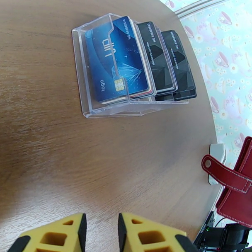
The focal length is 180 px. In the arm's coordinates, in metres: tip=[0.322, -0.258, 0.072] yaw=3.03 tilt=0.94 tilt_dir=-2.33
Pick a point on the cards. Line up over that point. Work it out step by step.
Cards: pixel (119, 58)
Spot straight below the gripper: (59, 200)
Error right in the image ~ 0.034 m
Error up in the image ~ 0.130 m
Image right, in the arm's axes = (cos(yaw), sin(yaw)) = (cos(3.03), sin(3.03)) = (-0.994, 0.111)
Image up, in the arm's axes = (-sin(yaw), cos(yaw)) = (-0.111, -0.994)
Move = error right * image right + error up * image up = 0.034 * (-0.994, 0.111) + 0.130 * (-0.111, -0.994) = (-0.048, -0.125) m
Target = tip + move = (0.322, -0.258) + (-0.048, -0.125) = (0.274, -0.383) m
Distance to move = sqrt((-0.048)**2 + (-0.125)**2) = 0.134 m
Lined up to begin with (within 0.02 m)? 0.134 >= 0.02, so no
